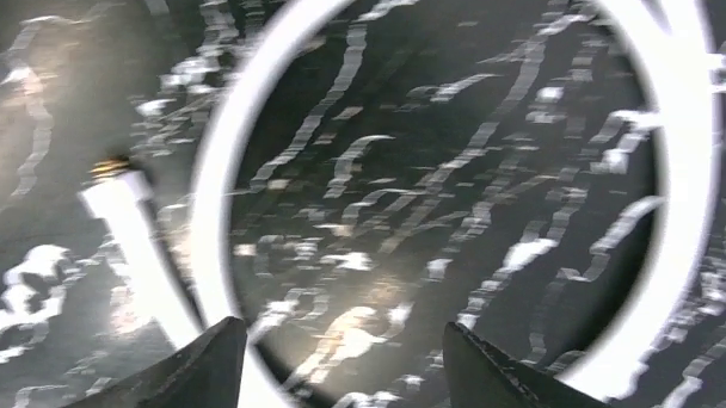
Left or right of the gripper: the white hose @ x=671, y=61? Right.
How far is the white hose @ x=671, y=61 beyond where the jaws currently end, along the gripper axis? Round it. Approx. 6 in.
